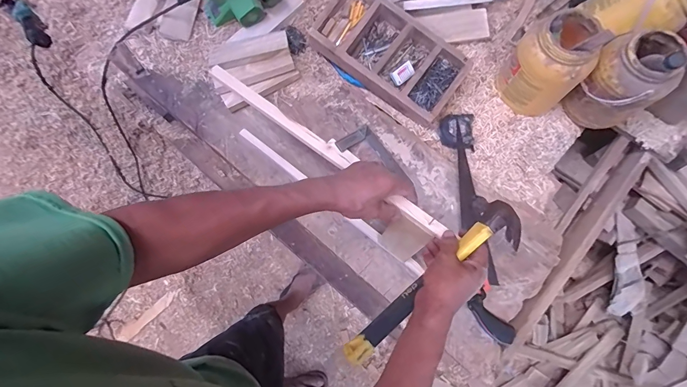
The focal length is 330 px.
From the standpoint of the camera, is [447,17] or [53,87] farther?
[53,87]

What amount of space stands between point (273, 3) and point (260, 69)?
0.236 m

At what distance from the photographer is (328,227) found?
77.2 cm

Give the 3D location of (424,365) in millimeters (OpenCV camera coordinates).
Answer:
(91, 194, 378)

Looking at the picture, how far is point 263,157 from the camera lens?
82.4cm

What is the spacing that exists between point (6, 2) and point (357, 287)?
132.7 cm

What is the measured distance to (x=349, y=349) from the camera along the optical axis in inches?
19.71

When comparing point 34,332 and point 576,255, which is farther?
point 576,255

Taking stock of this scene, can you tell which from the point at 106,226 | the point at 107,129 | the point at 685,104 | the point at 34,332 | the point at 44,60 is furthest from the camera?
the point at 107,129

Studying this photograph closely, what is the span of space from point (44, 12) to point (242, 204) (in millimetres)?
1062

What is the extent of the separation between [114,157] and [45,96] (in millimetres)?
260

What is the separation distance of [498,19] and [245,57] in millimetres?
689

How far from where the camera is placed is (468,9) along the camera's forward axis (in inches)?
34.71

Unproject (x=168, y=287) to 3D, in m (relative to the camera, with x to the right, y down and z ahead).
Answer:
(-0.717, 0.387, 1.373)

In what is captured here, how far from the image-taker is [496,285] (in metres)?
0.718

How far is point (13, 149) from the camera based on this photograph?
1.123 meters

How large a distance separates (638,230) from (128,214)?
1418 mm

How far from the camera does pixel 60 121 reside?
105.5 centimetres

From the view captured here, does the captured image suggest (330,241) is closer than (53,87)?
Yes

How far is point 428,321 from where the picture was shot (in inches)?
16.15

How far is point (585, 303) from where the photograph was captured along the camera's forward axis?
130.7 centimetres

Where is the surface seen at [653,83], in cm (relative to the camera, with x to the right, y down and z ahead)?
(61.9, -21.9, 66.9)

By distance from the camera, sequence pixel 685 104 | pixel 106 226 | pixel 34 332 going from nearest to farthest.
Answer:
pixel 34 332, pixel 106 226, pixel 685 104
